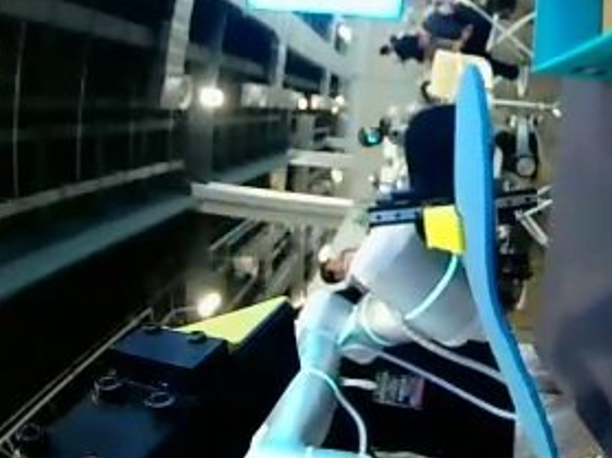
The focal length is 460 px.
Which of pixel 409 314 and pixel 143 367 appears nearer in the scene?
pixel 143 367

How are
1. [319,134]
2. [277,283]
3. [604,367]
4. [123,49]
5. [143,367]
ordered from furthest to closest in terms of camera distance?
[277,283], [319,134], [123,49], [604,367], [143,367]

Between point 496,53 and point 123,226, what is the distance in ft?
14.827

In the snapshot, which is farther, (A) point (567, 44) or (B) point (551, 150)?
(B) point (551, 150)

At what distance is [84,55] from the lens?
431.3cm

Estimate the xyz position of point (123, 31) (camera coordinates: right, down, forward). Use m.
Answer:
(-2.226, -2.030, 4.675)

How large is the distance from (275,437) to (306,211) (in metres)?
5.491

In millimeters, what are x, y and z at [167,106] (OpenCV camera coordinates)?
(-1907, -1494, 5837)

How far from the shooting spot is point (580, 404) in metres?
0.732

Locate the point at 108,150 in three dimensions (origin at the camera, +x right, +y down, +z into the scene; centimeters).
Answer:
(-239.4, -78.1, 509.8)

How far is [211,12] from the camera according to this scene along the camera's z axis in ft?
19.251

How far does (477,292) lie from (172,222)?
239.74 inches

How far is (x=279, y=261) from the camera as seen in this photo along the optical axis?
25.355 feet

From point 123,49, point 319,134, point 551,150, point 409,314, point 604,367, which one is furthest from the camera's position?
point 319,134

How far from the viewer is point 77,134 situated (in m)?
4.588

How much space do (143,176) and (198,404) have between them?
6146 millimetres

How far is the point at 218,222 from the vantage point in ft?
22.833

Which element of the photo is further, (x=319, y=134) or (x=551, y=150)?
(x=319, y=134)

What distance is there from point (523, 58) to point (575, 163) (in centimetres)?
340.9

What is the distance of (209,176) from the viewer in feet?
21.636

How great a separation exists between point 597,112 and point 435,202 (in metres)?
0.602

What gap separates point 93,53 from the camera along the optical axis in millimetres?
4419

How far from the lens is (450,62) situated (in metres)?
2.891
